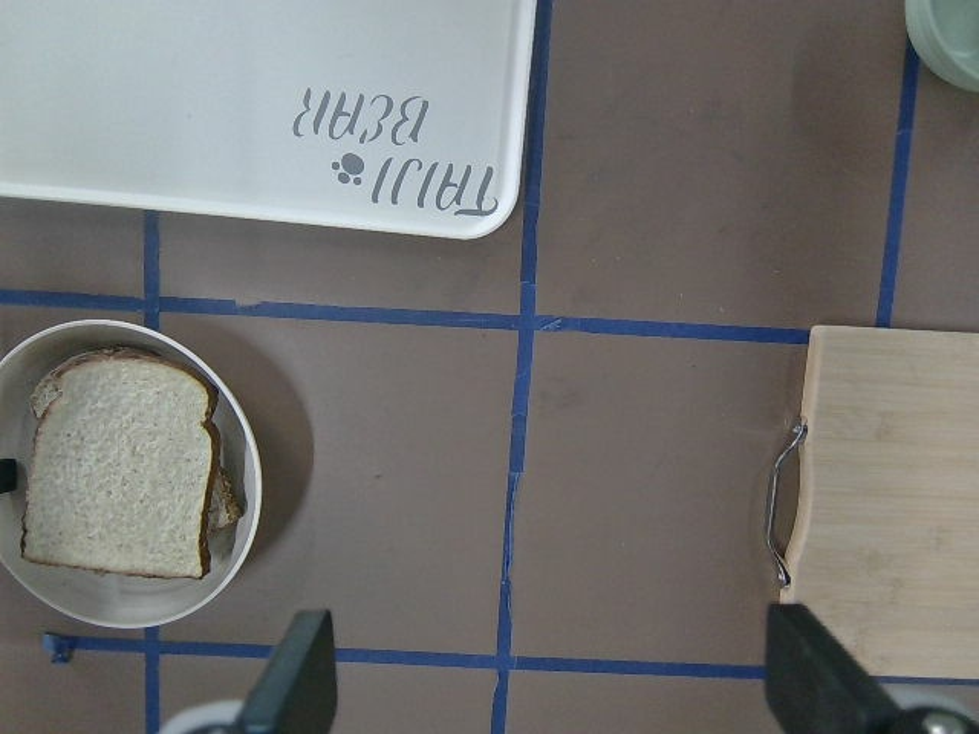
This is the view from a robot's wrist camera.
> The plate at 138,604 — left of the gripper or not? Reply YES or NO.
YES.
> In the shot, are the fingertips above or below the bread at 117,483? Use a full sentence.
In the shot, the fingertips are below the bread at 117,483.
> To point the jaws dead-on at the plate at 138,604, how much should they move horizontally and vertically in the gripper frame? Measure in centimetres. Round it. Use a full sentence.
The alignment correction needed for the plate at 138,604 in the gripper's own frame is 25 cm left and 13 cm down.
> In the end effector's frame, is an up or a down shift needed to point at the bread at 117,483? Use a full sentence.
In the end effector's frame, pointing straight at the bread at 117,483 requires the gripper to move down.
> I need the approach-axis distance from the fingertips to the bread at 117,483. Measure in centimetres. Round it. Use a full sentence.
The approach depth from the fingertips to the bread at 117,483 is about 29 cm.
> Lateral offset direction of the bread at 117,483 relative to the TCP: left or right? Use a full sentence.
Measured against the claw, the bread at 117,483 lies left.
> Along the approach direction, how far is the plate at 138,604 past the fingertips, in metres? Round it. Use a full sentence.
The approach-axis offset between the TCP and the plate at 138,604 is 0.30 m.
